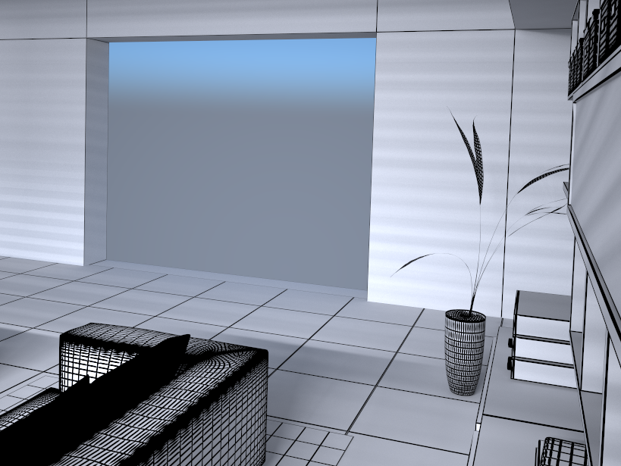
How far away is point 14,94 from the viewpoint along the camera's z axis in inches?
257

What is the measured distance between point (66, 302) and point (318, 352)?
2173 mm

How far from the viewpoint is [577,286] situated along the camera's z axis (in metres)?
2.31

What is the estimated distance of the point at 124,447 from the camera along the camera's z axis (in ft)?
6.41

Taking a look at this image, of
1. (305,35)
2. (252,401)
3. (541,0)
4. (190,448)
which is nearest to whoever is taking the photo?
(190,448)

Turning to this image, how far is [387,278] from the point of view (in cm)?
559

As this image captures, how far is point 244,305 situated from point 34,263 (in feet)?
8.26

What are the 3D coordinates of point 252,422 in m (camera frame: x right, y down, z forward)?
(-0.23, 0.73, 2.69)

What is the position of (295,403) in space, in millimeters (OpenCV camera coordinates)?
(-82, 888, 3632)

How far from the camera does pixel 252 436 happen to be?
2.70m

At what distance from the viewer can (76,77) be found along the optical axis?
6274 millimetres

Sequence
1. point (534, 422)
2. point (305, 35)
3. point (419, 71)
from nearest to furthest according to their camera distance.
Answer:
point (534, 422)
point (419, 71)
point (305, 35)

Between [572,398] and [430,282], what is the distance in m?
2.81

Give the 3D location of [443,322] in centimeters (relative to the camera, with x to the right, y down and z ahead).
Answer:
(100, 66, 517)

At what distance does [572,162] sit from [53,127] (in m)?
5.48

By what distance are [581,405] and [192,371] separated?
135 cm

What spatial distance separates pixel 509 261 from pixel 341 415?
234 cm

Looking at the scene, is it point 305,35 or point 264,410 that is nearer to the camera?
point 264,410

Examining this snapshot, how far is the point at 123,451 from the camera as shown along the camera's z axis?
1.93 m

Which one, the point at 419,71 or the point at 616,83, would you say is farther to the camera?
the point at 419,71

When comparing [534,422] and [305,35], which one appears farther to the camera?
[305,35]

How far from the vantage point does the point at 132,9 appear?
5980 mm

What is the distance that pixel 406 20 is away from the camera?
17.1 feet
